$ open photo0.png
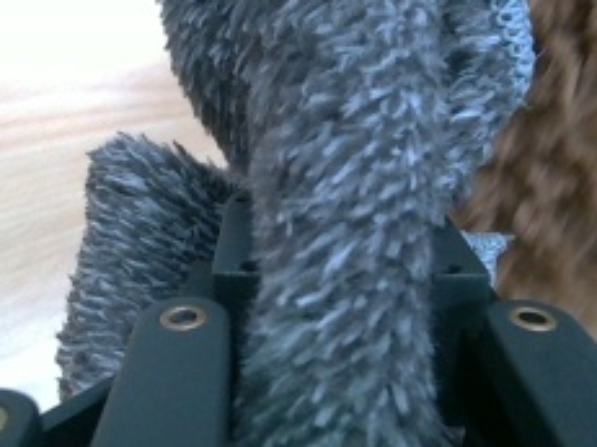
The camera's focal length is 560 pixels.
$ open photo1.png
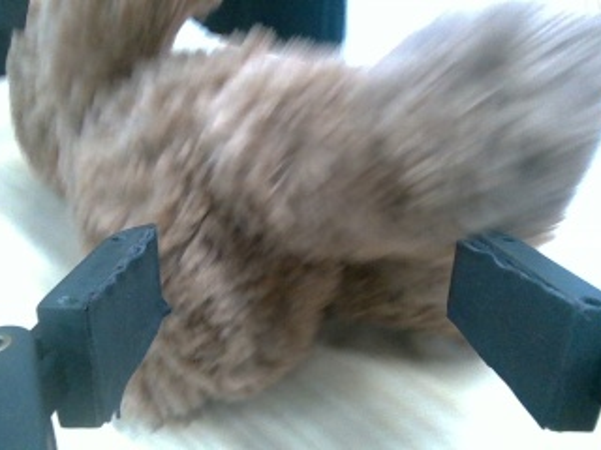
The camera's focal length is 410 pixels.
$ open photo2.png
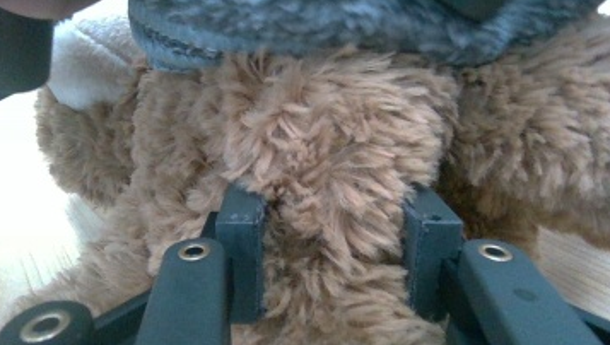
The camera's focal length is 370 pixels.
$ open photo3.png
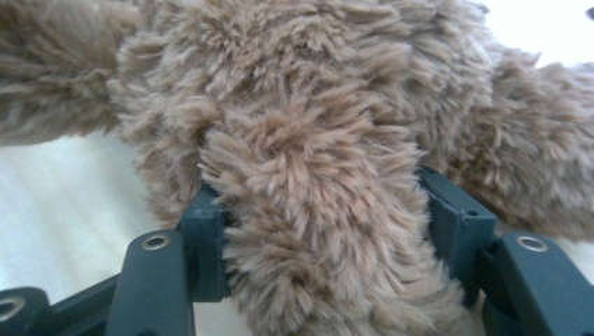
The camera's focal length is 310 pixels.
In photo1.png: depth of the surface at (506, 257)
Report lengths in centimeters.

8.4

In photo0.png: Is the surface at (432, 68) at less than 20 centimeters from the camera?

yes

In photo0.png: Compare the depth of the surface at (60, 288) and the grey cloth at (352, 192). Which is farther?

surface at (60, 288)

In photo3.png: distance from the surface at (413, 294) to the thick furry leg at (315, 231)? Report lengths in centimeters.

2.8

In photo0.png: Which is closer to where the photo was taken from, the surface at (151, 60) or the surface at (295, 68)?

surface at (295, 68)

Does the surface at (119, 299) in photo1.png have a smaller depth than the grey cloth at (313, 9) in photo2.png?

yes

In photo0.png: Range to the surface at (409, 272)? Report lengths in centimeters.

7.2

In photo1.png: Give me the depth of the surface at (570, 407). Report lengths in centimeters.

7.0

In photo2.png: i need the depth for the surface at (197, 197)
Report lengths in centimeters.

9.0

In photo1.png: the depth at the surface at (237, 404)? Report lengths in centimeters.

17.4

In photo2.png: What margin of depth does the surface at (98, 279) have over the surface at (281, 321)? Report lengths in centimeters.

2.3

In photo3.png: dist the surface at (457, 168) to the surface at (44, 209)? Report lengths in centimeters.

19.0

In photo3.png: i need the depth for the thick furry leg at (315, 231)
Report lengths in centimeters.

7.0

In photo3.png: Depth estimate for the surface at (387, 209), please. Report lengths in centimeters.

7.4

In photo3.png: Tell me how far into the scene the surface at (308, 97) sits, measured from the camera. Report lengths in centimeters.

7.6

